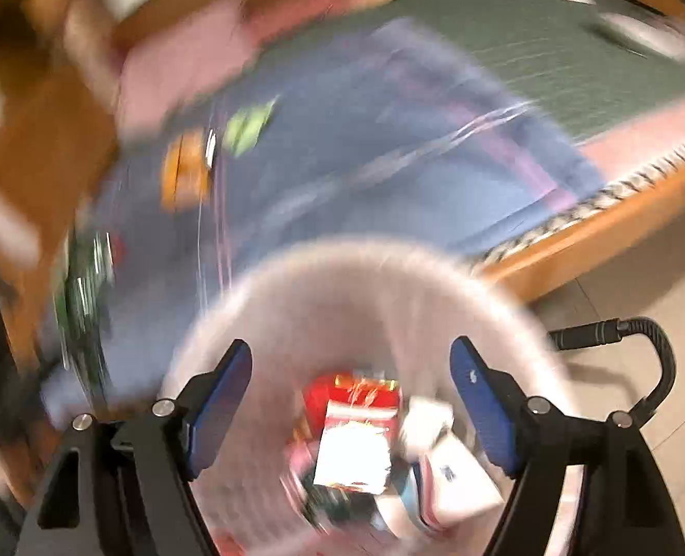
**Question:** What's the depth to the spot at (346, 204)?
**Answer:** 34.4 centimetres.

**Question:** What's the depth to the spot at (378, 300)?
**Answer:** 21.1 centimetres.

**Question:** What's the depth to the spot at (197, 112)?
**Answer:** 82.0 centimetres.

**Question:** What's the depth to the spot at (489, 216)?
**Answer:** 27.0 centimetres.

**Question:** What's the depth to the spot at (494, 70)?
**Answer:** 39.3 centimetres.

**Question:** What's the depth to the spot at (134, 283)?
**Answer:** 45.4 centimetres.

